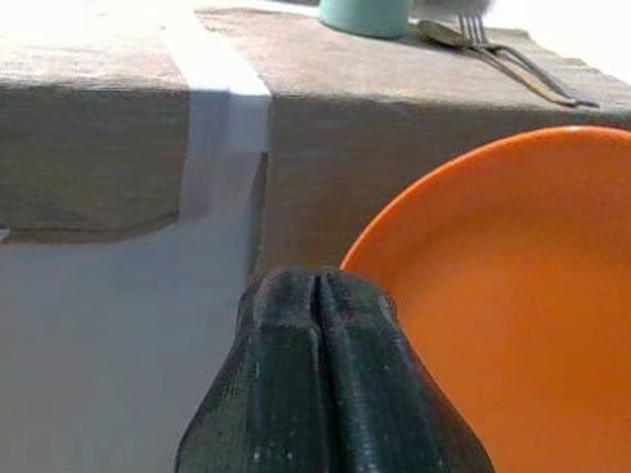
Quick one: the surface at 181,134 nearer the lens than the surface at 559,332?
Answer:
no
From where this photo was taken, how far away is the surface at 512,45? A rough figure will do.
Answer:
579 mm
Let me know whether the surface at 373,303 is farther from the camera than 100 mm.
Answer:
no
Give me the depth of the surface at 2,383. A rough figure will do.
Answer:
415 mm
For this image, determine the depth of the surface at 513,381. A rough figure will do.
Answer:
259 mm
